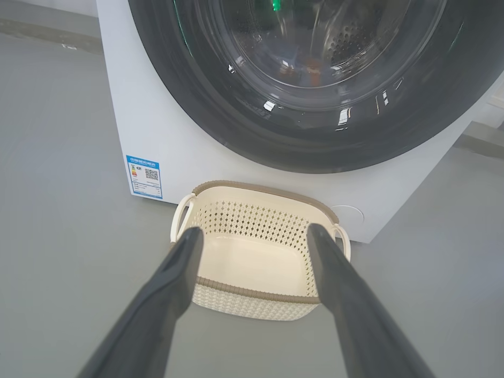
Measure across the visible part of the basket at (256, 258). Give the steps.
Physical size ~ 22.9 cm
Edge pixels: (245, 316), (271, 188)
Size in the image = sqrt((271 - 245)**2 + (316 - 188)**2) = 131 px
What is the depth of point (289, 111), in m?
0.40
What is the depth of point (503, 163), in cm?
114.3
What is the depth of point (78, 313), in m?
0.40
